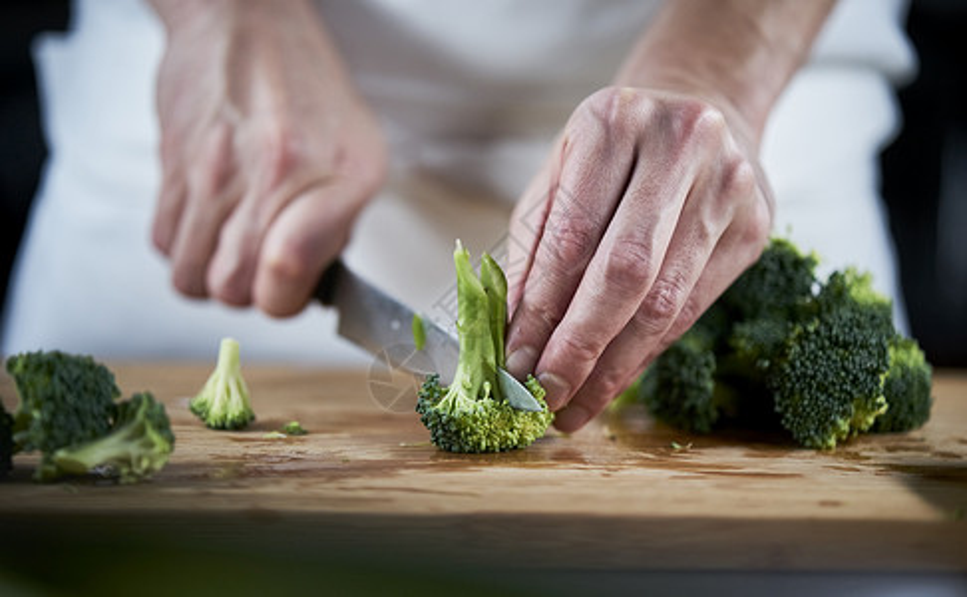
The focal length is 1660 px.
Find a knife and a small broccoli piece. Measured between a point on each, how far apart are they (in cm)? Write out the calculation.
Knife: at (396, 333), depth: about 77.6 cm
Small broccoli piece: at (478, 375), depth: about 66.9 cm
Difference in the image plane: about 4.1 cm
Depth difference = 77.6 - 66.9 = 10.7 cm
Distance = sqrt(difference in the image plane^2 + depth difference^2) = sqrt(4.1^2 + 10.7^2) = 11.5 cm
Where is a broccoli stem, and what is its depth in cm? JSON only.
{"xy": [472, 339], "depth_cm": 67.1}
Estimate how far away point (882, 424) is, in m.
0.726
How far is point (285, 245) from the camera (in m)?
0.846
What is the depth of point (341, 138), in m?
0.891
